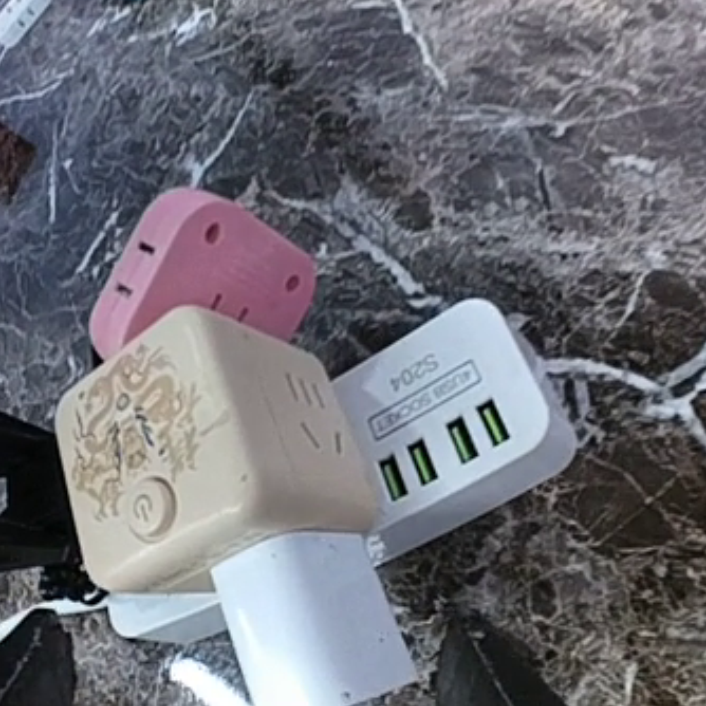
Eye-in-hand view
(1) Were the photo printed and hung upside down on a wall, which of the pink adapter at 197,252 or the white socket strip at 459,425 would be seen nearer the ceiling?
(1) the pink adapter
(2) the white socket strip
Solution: 2
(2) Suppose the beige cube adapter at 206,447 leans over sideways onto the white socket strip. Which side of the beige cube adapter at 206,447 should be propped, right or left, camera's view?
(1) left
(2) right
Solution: 2
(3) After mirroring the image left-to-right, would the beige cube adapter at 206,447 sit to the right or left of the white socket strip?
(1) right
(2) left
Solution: 1
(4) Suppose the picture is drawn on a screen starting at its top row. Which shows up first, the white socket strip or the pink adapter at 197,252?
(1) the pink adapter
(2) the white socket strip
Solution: 1
